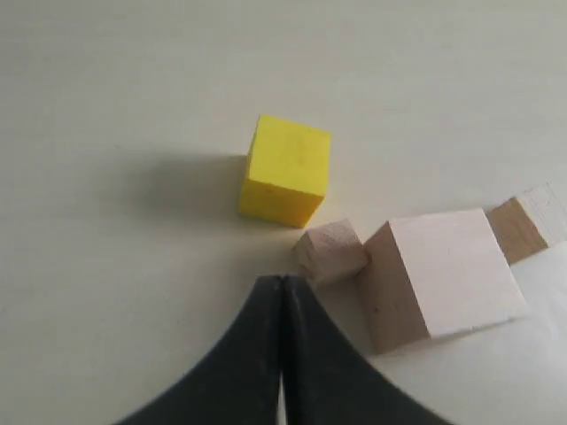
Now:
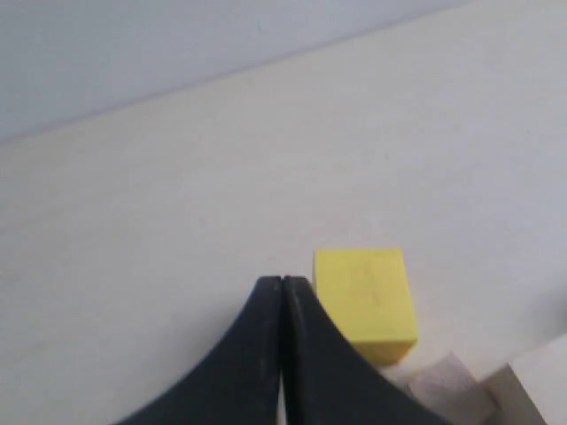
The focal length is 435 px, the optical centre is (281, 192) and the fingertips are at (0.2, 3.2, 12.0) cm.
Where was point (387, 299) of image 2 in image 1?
[308, 164]
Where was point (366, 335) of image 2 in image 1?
[283, 183]
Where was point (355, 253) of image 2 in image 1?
[293, 126]
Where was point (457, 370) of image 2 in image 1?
[347, 231]
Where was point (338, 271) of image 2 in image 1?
[276, 135]
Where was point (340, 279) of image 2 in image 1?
[276, 141]
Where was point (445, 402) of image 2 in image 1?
[331, 248]
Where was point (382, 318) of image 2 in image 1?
[300, 175]
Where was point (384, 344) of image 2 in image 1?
[296, 196]
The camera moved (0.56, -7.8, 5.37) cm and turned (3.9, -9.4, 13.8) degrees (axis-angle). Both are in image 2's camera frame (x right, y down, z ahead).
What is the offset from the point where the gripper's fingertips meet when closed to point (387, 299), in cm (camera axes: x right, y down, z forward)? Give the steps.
In image 1: (308, 164)
Lens distortion: small
Corrected for the turn = (308, 164) rotated by (-3.9, 9.4, -13.8) degrees = (376, 179)
Disparity in y = 179 − 299 = -120 px
Pixels from centre = 179 − 192 = -13 px
Depth = (focal length × move down − pixels from centre × move ahead) / disparity = (435 × (-7.8) − (-13) × 5.37) / (-120) = (-3393 − (-69.81)) / (-120) = -3323.19 / (-120) = 27.7 cm
Right of the camera = (x − centre x) × depth / focal length = (387 − 281) × 27.7 / 435 = 6.7 cm
Down from the camera = (y − centre y) × depth / focal length = (299 − 192) × 27.7 / 435 = 6.8 cm
From the fingertips = (right, down, depth) − fingertips = (6.7, 6.8, 27.7) − (0.2, 3.2, 12.0) = (6.5, 3.6, 15.7) cm
Would the fingertips close on that exact spot? no
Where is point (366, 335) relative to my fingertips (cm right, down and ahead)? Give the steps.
In image 1: (283, 183)
Lens distortion: small
Corrected for the turn = (283, 183) rotated by (-3.9, 9.4, -13.8) degrees = (356, 204)
Disparity in y = 204 − 335 = -131 px
Pixels from centre = 204 − 192 = 12 px
Depth = (focal length × move down − pixels from centre × move ahead) / disparity = (435 × (-7.8) − 12 × 5.37) / (-131) = (-3393 − 64.44) / (-131) = -3457.44 / (-131) = 26.4 cm
Right of the camera ≈ 5.1 cm
Down from the camera ≈ 8.5 cm
From the fingertips = (right, down, depth) − fingertips = (5.1, 8.5, 26.4) − (0.2, 3.2, 12.0) = (4.9, 5.3, 14.4) cm
Would the fingertips close on that exact spot? no
